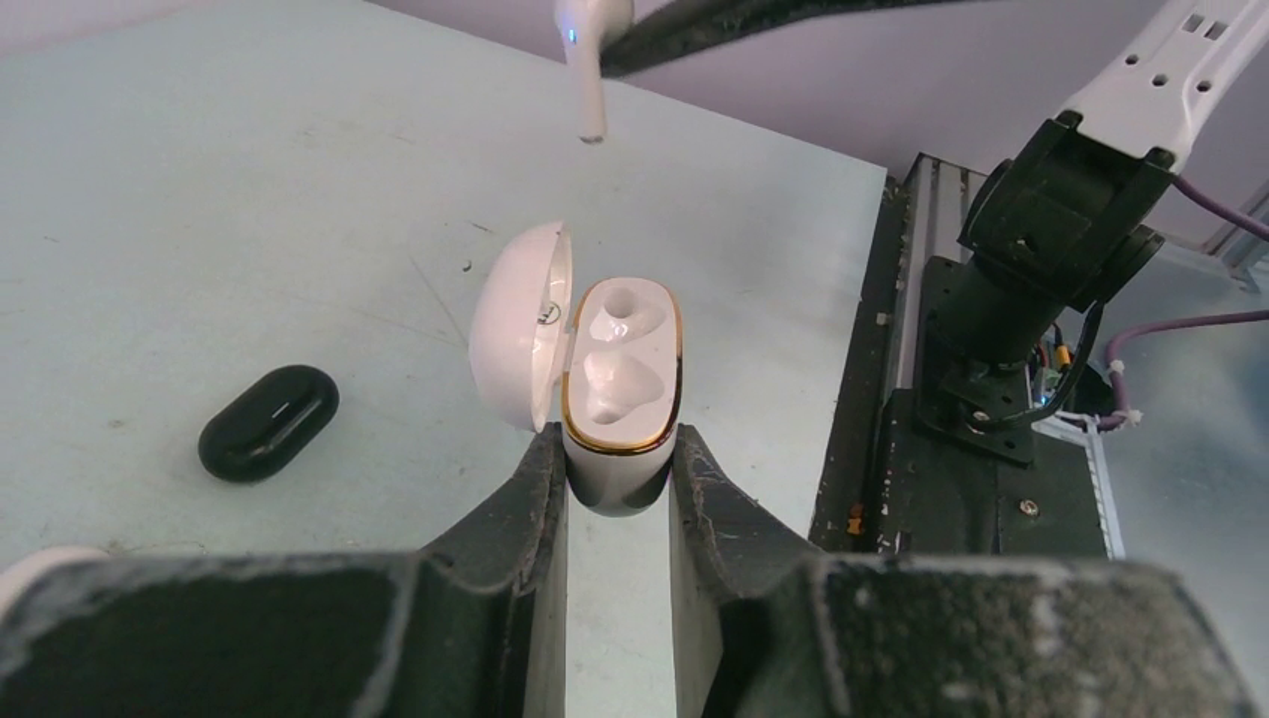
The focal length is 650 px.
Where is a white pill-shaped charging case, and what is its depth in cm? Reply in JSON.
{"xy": [614, 350], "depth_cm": 12.8}
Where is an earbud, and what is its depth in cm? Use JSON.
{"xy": [588, 33], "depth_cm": 11.8}
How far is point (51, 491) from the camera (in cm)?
27.1
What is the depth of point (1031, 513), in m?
0.342
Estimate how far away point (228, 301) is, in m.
0.365
